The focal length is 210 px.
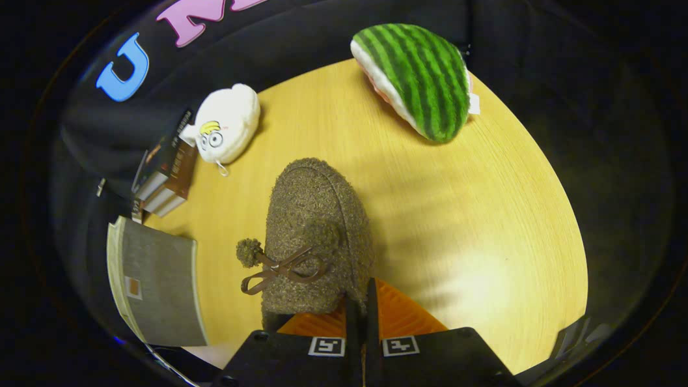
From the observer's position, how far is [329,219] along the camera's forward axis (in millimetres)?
137

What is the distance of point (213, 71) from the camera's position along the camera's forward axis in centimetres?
49.1

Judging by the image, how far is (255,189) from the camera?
0.352m

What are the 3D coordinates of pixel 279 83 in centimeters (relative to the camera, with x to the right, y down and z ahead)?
(-22.5, -42.0, 60.4)

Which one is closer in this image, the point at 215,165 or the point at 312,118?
the point at 312,118

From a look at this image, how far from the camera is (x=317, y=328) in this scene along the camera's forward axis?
8.2 cm

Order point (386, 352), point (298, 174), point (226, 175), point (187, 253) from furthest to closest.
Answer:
point (226, 175), point (187, 253), point (298, 174), point (386, 352)

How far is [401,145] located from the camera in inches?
11.18

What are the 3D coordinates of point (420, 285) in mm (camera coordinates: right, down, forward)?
(77, 111, 194)

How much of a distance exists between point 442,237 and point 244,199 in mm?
322

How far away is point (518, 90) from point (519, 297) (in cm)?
71.4

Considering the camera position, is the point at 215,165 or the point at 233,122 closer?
the point at 233,122

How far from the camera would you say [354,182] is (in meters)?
0.285

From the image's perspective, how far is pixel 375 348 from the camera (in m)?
0.061

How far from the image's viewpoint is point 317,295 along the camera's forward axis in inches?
4.15

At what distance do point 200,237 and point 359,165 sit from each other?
0.358 m

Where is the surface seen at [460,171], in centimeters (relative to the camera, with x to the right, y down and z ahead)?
(14.3, -3.2, 23.4)

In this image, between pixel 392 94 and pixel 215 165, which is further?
pixel 215 165

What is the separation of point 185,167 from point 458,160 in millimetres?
597

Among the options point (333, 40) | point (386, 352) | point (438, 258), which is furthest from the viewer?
point (333, 40)

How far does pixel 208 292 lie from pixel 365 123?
44.5 cm

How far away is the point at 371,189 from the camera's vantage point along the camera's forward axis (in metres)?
0.270

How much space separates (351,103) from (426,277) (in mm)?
349
